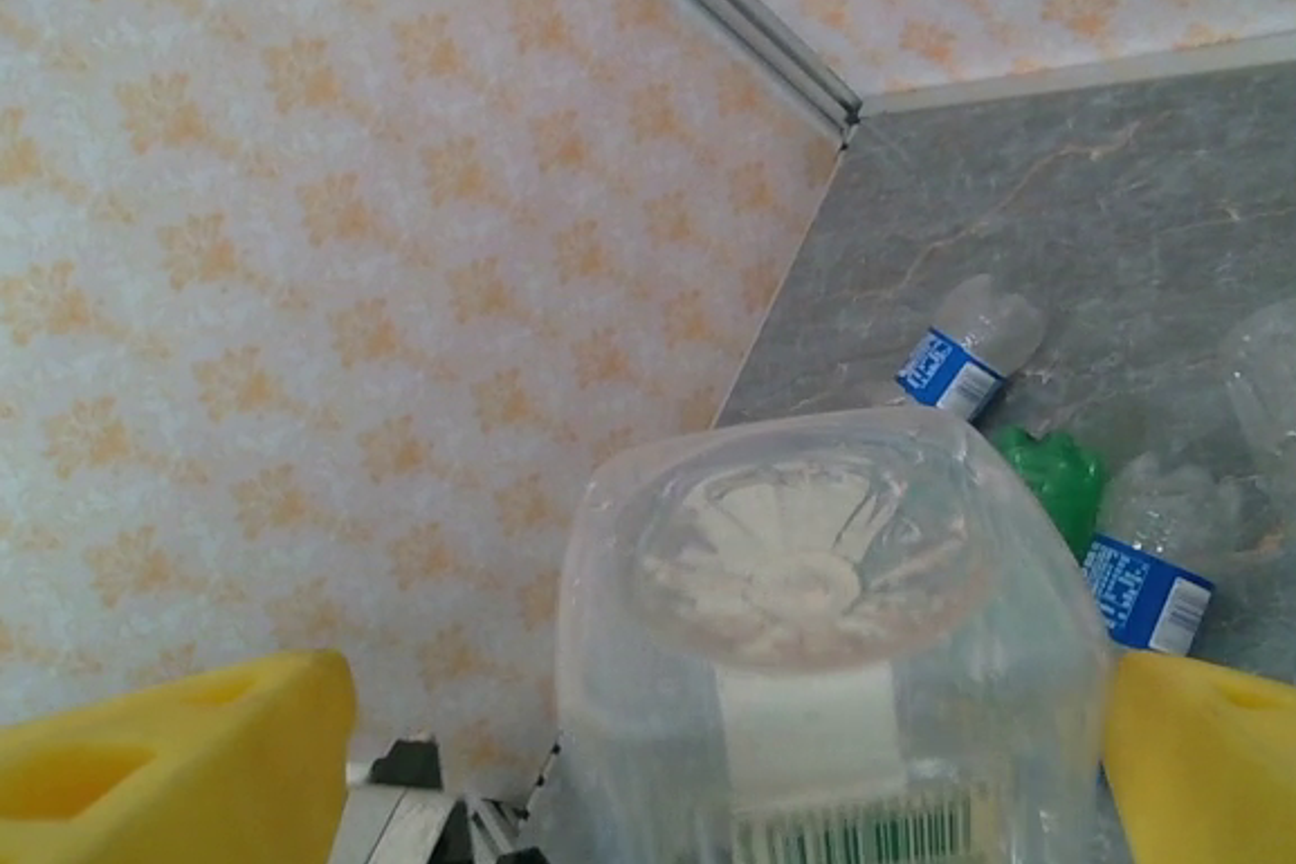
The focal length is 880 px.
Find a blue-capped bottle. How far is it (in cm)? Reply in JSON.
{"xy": [984, 331], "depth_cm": 52.6}
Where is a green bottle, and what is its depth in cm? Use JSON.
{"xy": [1065, 476], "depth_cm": 44.8}
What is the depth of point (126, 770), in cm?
6.9
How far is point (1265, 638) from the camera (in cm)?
39.0
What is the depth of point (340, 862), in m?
0.14
